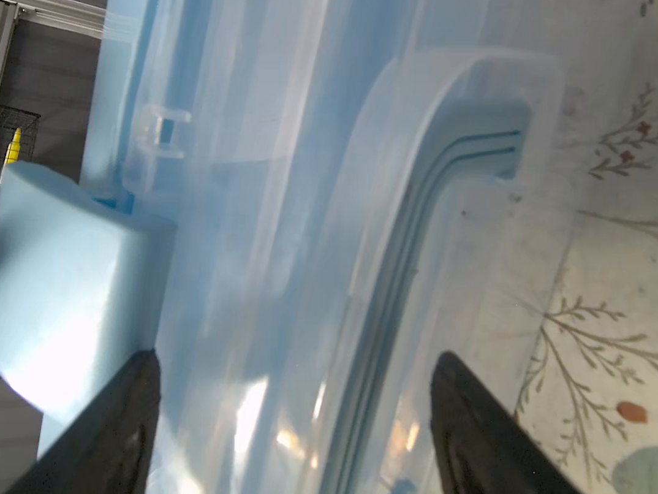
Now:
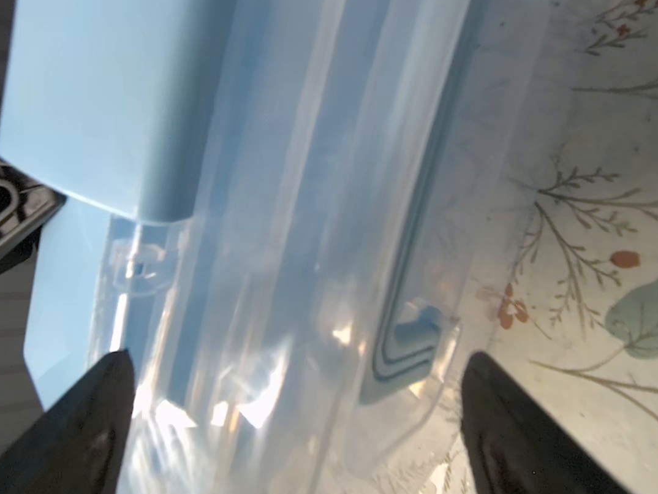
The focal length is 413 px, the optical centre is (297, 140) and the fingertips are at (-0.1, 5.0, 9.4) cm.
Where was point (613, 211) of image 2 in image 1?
[619, 354]
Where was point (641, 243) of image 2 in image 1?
[648, 398]
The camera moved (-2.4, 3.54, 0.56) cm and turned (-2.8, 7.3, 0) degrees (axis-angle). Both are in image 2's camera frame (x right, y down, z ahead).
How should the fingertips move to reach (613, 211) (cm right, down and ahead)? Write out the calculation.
In image 1: (619, 354)
Lens distortion: small, but non-square pixels can throw off triangulation
Estimated depth ≈ 14.6 cm
Right of the camera ≈ 11.3 cm
Down from the camera ≈ 2.3 cm
From the fingertips = (right, down, depth) - fingertips = (11.3, 2.3, 14.6) - (-0.1, 5.0, 9.4) = (11.4, -2.7, 5.2) cm
Would closing now pinch that exact spot? no
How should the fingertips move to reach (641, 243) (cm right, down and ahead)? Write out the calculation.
In image 1: (648, 398)
Lens distortion: small, but non-square pixels can throw off triangulation
Estimated depth ≈ 13.9 cm
Right of the camera ≈ 11.6 cm
Down from the camera ≈ 3.2 cm
From the fingertips = (right, down, depth) - fingertips = (11.6, 3.2, 13.9) - (-0.1, 5.0, 9.4) = (11.7, -1.8, 4.5) cm
Would closing now pinch that exact spot? no
